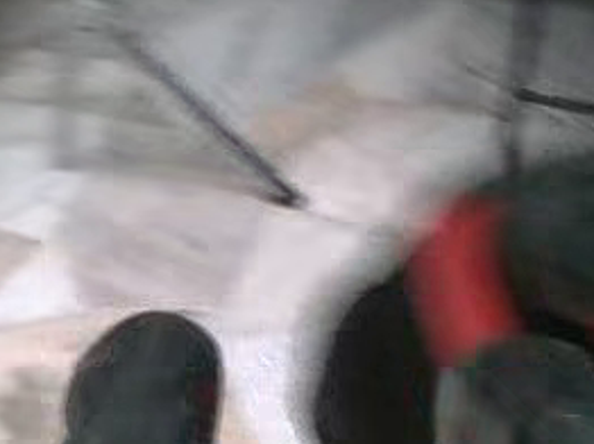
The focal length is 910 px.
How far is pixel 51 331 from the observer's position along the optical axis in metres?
1.18

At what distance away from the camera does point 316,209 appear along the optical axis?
1.24 metres

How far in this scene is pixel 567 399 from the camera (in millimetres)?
82

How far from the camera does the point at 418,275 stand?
0.735 feet

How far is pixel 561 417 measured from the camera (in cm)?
7.9
